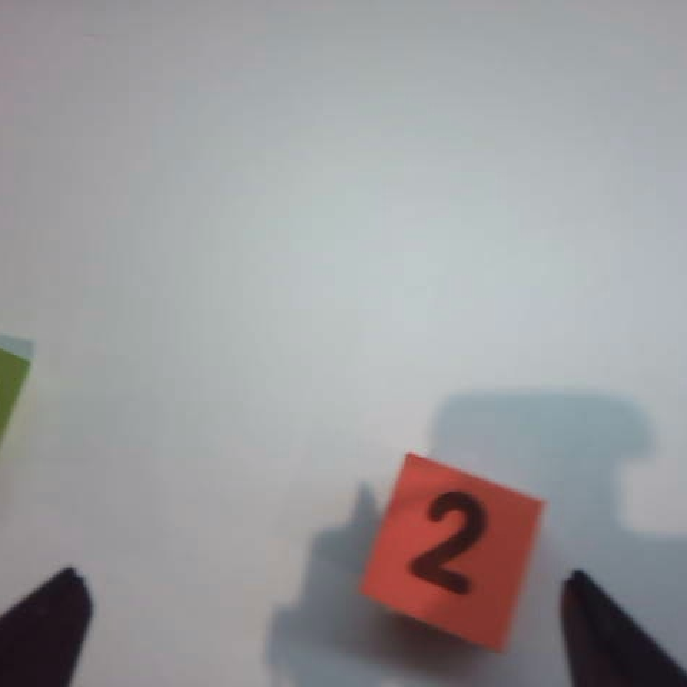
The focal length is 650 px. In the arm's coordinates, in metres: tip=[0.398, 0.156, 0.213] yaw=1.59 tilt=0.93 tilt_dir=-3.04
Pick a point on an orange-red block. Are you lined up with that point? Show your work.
Orange-red block: at (452, 547)
Going straight down, the gripper lands at: (406, 596)
Offset right in the image ≈ 0.015 m
Offset up in the image ≈ 0.016 m
Image right, in the arm's axes = (cos(yaw), sin(yaw)) = (cos(1.59), sin(1.59)) = (-0.019, 1.000)
Image up, in the arm's axes = (-sin(yaw), cos(yaw)) = (-1.000, -0.019)
Move = offset right × image right + offset up × image up = 0.015 × (-0.019, 1.000) + 0.016 × (-1.000, -0.019) = (-0.016, 0.015) m
Target = tip + move = (0.398, 0.156) + (-0.016, 0.015) = (0.382, 0.171) m
Distance to move = √((-0.016)² + 0.015²) = 0.022 m
Lined up (within 0.02 m)? 0.022 ≥ 0.02, so no
